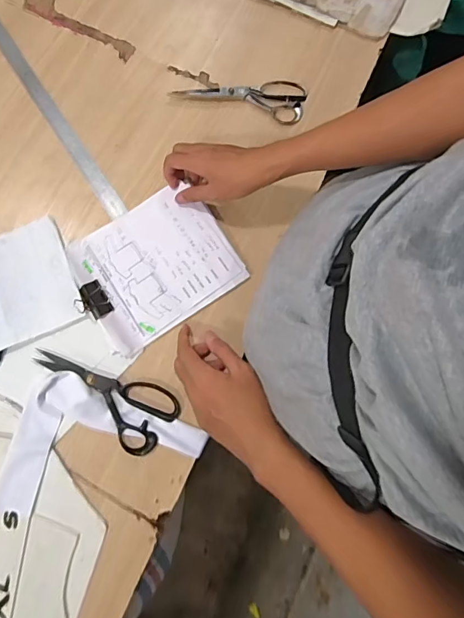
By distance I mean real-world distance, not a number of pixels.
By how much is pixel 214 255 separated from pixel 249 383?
19.3 centimetres

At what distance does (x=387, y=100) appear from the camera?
0.43 metres

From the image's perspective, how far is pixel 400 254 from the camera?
31.0 centimetres

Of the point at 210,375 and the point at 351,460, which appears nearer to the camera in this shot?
the point at 351,460

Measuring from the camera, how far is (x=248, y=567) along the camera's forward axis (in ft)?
4.69

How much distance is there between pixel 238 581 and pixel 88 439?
1.00 meters

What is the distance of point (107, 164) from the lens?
616mm

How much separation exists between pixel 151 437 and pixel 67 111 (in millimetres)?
493

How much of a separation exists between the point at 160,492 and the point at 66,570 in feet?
0.45

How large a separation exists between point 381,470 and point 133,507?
33.6cm

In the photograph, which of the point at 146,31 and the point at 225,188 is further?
the point at 146,31

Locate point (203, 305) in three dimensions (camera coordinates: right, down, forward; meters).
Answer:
(-0.047, -0.017, 0.629)

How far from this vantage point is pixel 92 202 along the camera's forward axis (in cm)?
61.4

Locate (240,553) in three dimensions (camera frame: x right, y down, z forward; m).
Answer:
(-0.012, 0.620, 1.432)

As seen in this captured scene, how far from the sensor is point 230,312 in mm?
634

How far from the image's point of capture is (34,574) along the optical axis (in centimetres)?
57.4

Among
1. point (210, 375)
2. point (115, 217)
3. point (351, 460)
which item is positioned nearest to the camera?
point (351, 460)

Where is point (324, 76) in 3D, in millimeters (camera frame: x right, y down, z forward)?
(150, -389, 676)

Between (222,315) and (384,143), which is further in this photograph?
(222,315)

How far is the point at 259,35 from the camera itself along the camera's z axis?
2.156ft

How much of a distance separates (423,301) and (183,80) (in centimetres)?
53.6

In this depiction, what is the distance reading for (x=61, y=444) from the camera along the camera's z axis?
0.58m

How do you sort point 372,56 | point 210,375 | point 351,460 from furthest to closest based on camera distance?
point 372,56
point 210,375
point 351,460
